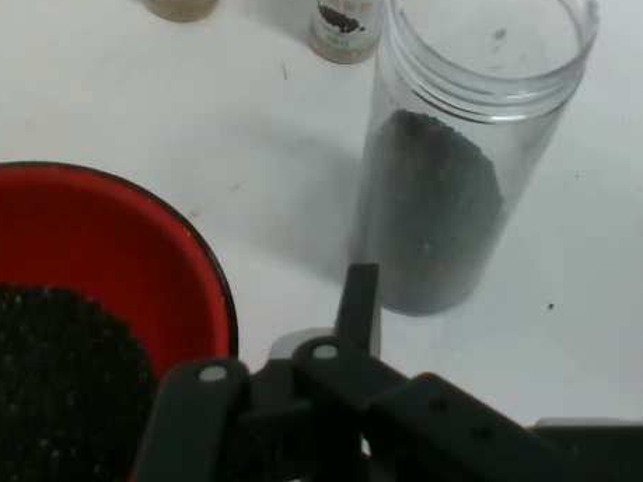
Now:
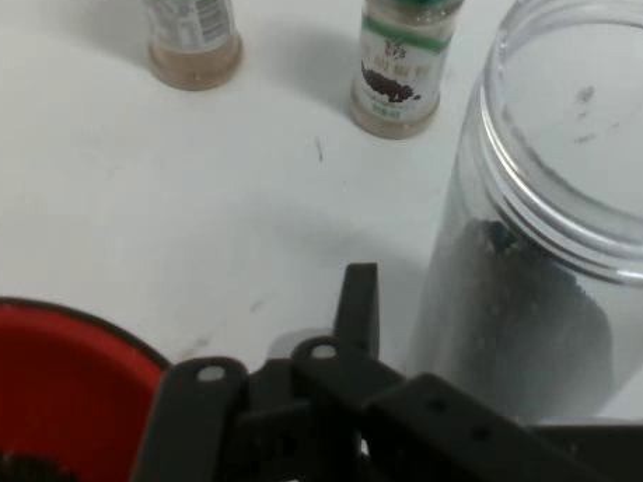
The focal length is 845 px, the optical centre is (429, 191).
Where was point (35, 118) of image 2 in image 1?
[53, 42]
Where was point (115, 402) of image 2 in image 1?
[133, 243]
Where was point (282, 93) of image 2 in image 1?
[253, 26]
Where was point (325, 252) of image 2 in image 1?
[289, 150]
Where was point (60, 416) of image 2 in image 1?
[90, 257]
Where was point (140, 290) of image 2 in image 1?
[143, 176]
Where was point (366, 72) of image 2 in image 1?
[321, 7]
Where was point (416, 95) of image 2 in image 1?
[361, 27]
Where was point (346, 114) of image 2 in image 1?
[306, 43]
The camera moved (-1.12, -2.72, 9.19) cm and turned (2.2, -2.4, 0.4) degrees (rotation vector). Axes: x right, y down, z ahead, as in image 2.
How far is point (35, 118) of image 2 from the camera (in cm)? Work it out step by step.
Same point in image 1: (53, 42)
Lens distortion: small
Corrected for the turn = (53, 42) rotated by (-2.2, 2.4, -0.4) degrees = (96, 80)
Parallax in x = 96 − 35 = 61 px
Pixels from centre = 96 − 429 = -333 px
Depth = (focal length × move right − pixels from centre × move ahead) / parallax = (845 × (-1.12) − (-333) × 9.19) / 61 = (-946.4 − (-3060.27)) / 61 = 2113.87 / 61 = 34.7 cm
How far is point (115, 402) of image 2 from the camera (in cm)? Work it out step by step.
Same point in image 1: (133, 243)
Lens distortion: small
Corrected for the turn = (133, 243) rotated by (-2.2, 2.4, -0.4) degrees = (172, 277)
Parallax in y = 277 − 402 = -125 px
Pixels from centre = 277 − 191 = 86 px
Depth = (focal length × move down − pixels from centre × move ahead) / parallax = (845 × (-2.72) − 86 × 9.19) / (-125) = (-2298.4 − 790.34) / (-125) = -3088.74 / (-125) = 24.7 cm
